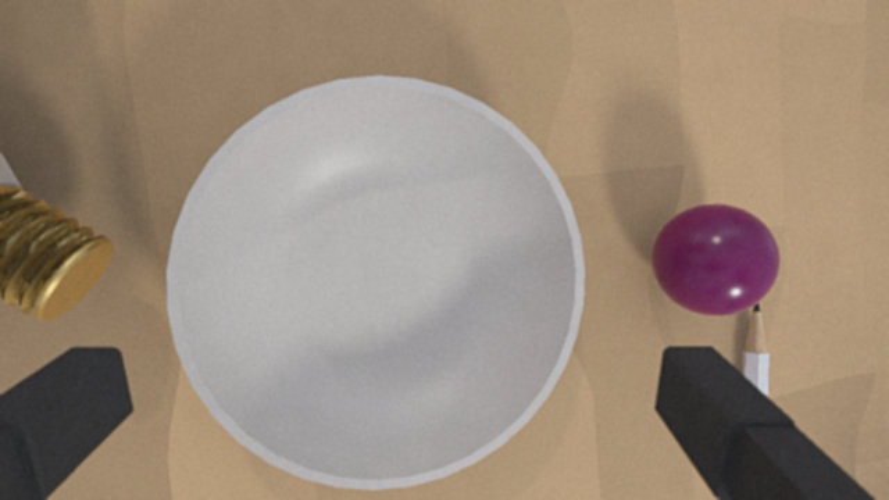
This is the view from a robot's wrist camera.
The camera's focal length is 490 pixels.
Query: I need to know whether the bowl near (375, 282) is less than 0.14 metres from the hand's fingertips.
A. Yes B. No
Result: A.
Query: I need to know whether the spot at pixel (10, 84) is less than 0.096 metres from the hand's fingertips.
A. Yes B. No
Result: B.
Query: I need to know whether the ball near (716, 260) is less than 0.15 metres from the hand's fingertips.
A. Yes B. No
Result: A.
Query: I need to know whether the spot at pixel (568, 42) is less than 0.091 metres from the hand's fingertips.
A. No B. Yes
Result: A.
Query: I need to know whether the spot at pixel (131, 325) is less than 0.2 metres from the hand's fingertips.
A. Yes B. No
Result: A.
